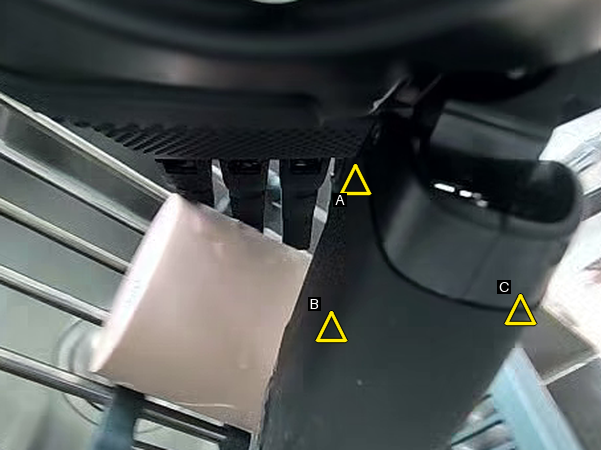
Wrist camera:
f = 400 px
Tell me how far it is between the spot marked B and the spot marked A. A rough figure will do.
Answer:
0.03 m
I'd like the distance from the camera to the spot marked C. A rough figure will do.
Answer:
0.07 m
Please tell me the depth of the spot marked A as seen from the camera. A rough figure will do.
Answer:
0.07 m
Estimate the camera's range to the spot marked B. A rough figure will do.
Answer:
0.08 m
